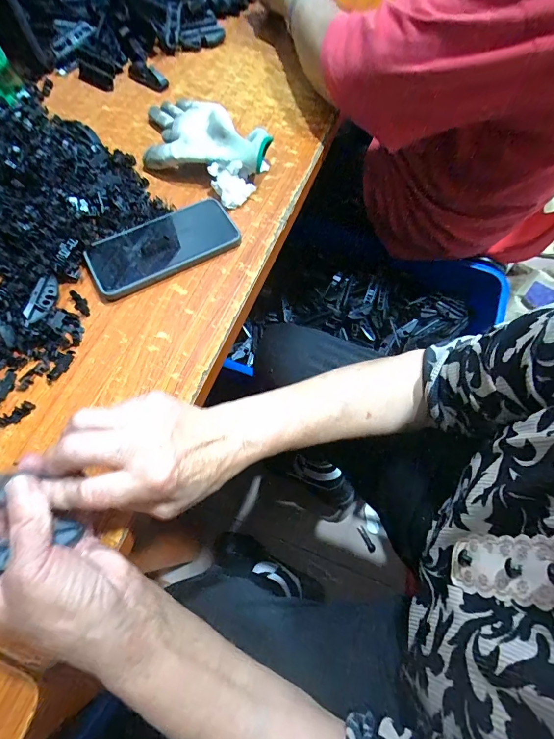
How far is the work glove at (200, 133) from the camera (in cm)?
46.8
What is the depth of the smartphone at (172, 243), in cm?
41.1
